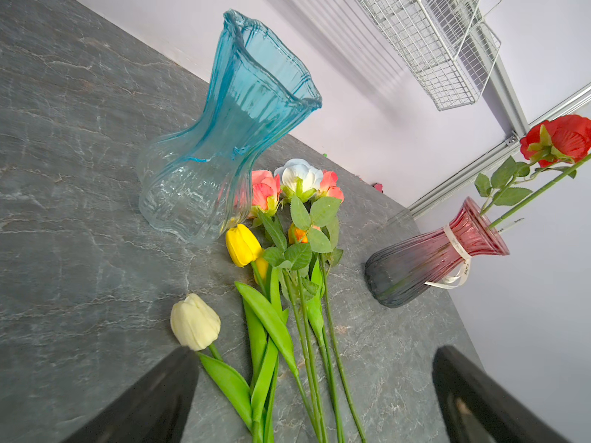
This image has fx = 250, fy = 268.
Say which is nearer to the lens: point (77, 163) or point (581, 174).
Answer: point (77, 163)
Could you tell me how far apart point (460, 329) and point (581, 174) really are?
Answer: 48.0 cm
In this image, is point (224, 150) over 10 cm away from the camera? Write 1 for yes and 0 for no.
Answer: 1
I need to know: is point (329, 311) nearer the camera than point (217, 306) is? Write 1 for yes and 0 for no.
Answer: 0
